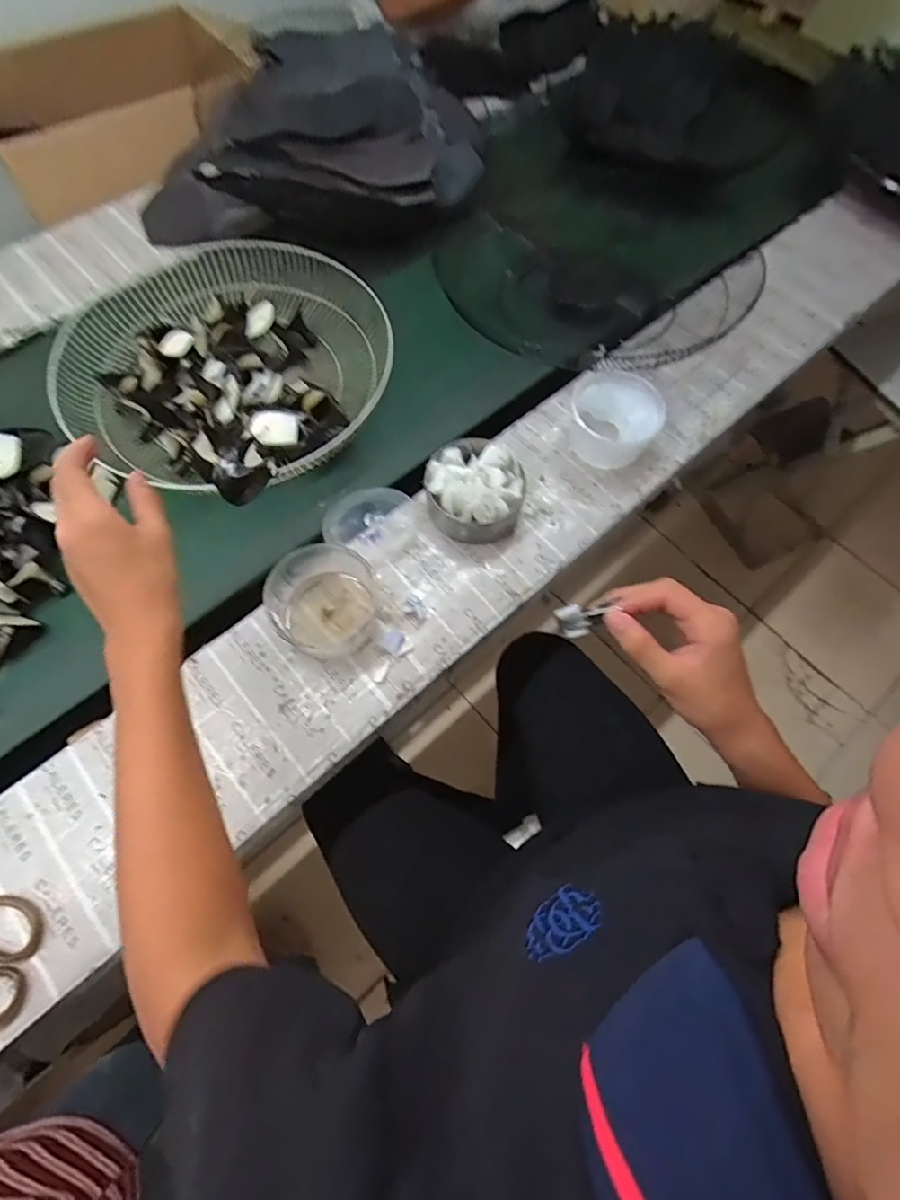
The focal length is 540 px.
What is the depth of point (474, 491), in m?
0.606
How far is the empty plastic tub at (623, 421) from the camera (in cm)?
69.4
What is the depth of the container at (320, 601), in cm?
58.9
